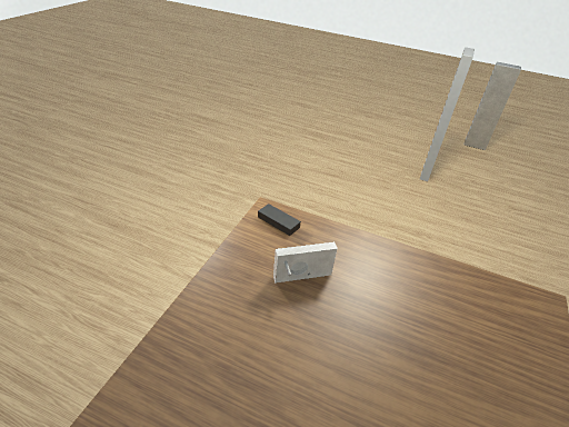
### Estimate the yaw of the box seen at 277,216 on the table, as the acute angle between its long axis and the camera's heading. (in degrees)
55

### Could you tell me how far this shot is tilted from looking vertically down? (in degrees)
51

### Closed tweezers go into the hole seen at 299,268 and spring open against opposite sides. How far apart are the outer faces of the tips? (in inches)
1.8

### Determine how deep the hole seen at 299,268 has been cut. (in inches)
0.6

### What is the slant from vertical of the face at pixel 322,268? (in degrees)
0

